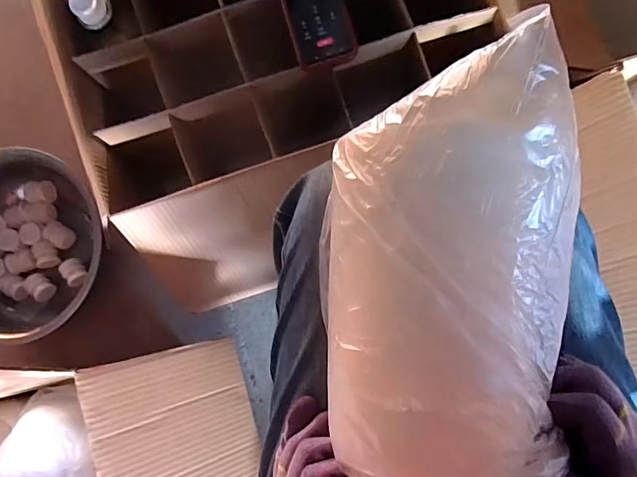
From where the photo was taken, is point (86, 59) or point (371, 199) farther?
point (86, 59)

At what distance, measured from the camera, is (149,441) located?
560 millimetres

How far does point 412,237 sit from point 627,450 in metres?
0.193

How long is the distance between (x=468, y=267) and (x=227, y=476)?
1.687ft

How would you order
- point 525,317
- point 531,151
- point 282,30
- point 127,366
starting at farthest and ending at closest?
point 282,30 > point 127,366 > point 525,317 > point 531,151

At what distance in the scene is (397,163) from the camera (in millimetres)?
240

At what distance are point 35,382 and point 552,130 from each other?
57.3 centimetres

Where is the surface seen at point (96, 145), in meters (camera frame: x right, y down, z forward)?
(-0.325, -0.133, 0.692)

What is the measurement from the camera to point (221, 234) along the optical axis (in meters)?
0.686

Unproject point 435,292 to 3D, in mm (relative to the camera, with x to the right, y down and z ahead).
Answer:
(62, 29, 239)

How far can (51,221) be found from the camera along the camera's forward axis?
0.892 metres

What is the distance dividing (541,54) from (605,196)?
42.2 cm

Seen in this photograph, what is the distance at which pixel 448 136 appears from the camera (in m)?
0.217

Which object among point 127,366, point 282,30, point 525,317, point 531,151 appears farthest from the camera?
point 282,30

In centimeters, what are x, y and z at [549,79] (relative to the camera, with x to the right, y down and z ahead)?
(9.6, -6.5, 19.2)

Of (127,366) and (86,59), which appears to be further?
(86,59)

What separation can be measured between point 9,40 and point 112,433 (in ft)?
2.771

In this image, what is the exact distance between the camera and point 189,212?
2.124 ft

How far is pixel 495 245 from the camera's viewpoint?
0.223 m

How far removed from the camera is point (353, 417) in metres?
0.255

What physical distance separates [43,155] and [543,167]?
87.8 cm

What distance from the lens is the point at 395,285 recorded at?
9.64 inches

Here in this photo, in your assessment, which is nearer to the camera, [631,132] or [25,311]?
[631,132]
